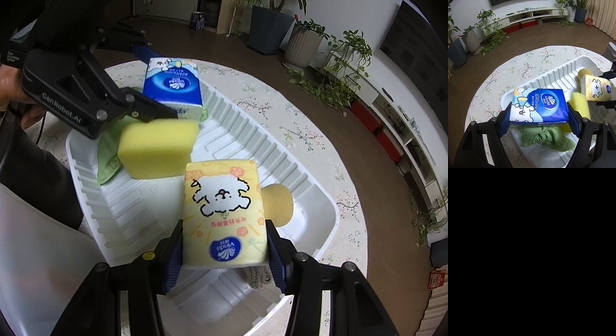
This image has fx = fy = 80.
between the round table located at (526, 62) and the white tray located at (552, 77) which is further from camera Answer: round table
between pixel (526, 130) and pixel (485, 36) which is further from camera Answer: pixel (485, 36)
between pixel (530, 135) and pixel (536, 34) which is further from camera Answer: pixel (536, 34)
between pixel (535, 86) and pixel (531, 34) which is further from camera Answer: pixel (531, 34)
Pixel (514, 55) is how far from the camera, in cm? Leave out the unit. Answer: 97.0
how far apart the round table located at (526, 62) and the white tray located at (552, 77)
Measure in cm. Leave out the unit. Answer: 10.1
